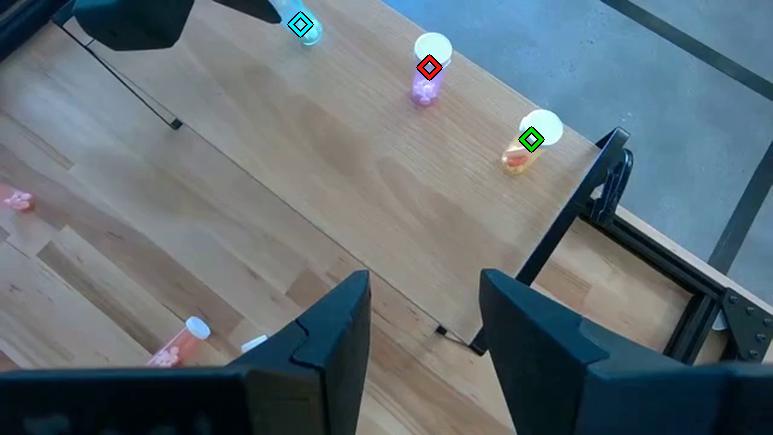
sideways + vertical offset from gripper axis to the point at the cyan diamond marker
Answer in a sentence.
Getting the TCP in line with the point at the cyan diamond marker takes 90 millimetres left and 92 millimetres up.
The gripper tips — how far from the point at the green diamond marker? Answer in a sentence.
From the end effector fingertips to the point at the green diamond marker it is 184 millimetres.
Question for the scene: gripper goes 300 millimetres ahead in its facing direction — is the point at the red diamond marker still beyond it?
No.
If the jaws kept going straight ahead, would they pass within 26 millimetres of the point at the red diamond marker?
No.
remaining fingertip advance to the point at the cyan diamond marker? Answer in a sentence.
Projected onto the approach axis, the distance from the fingertips to the point at the cyan diamond marker comes to 265 millimetres.
